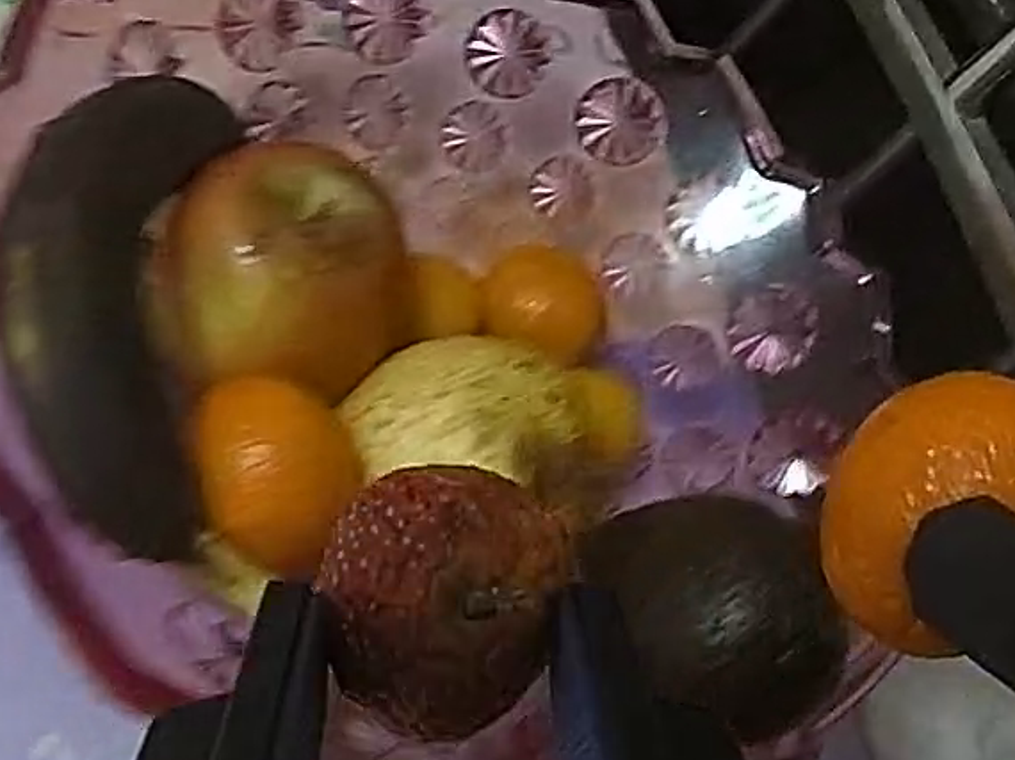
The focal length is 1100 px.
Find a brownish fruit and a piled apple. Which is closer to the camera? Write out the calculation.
Brownish fruit: at (442, 568), depth ≈ 11.6 cm
Piled apple: at (244, 383), depth ≈ 24.1 cm
Comparison: 11.6 < 24.1
Answer: brownish fruit
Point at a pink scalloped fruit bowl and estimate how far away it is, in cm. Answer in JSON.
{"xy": [520, 102], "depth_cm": 35.3}
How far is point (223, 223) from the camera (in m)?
0.253
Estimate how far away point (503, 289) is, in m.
0.317
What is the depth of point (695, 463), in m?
0.326
